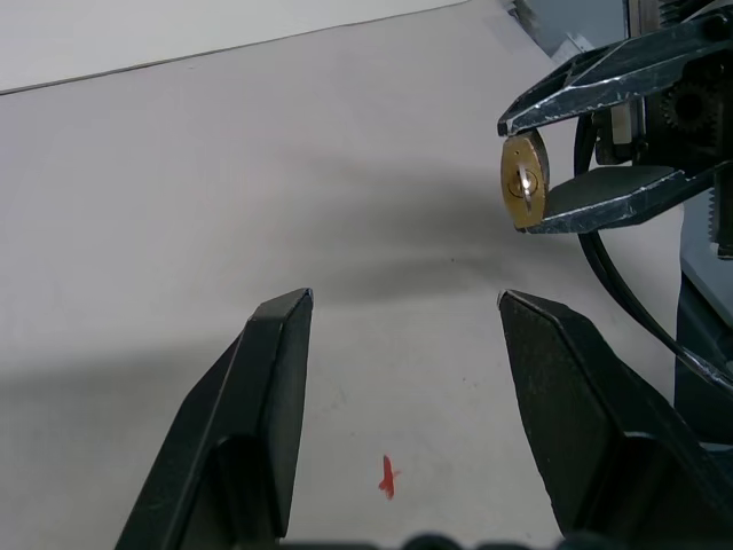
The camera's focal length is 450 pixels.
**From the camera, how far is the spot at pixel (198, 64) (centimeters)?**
24.5 centimeters

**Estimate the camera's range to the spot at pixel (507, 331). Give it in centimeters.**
10.3 centimeters

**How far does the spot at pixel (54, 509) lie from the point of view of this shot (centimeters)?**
12.4 centimeters

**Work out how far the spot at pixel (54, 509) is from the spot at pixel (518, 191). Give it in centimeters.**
15.5 centimeters

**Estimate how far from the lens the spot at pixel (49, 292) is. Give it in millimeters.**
150 millimeters

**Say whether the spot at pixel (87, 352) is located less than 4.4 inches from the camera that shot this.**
no

